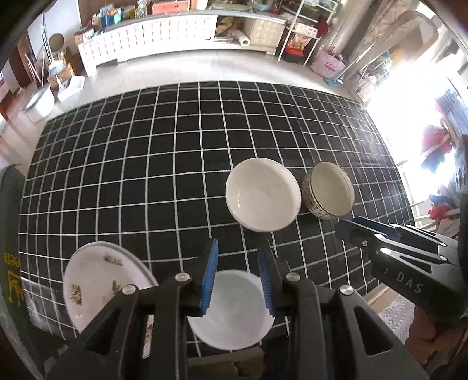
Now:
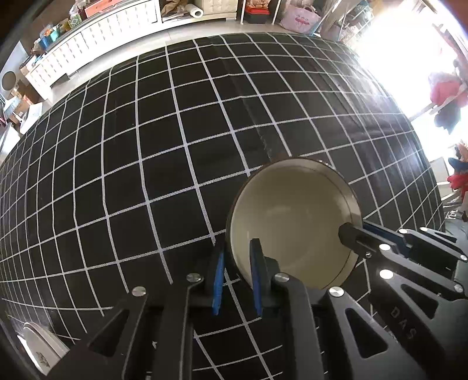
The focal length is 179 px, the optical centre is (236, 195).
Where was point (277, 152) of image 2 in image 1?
[316, 163]
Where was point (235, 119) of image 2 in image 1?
[299, 143]
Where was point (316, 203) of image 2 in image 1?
[334, 184]
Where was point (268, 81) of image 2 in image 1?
[313, 126]
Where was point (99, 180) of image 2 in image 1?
[226, 150]
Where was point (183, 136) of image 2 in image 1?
[276, 144]
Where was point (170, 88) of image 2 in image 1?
[265, 115]
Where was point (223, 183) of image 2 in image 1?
[294, 170]
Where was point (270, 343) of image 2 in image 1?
[310, 258]
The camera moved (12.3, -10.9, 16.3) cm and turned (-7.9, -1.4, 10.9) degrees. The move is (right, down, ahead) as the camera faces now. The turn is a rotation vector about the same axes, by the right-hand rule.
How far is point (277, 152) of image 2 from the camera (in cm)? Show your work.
In image 1: (316, 163)
Lens distortion: too large to triangulate
Depth by eye ≈ 18.5 cm
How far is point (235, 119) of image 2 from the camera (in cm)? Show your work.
In image 1: (299, 143)
Lens distortion: too large to triangulate
Depth by eye ≈ 19.0 cm
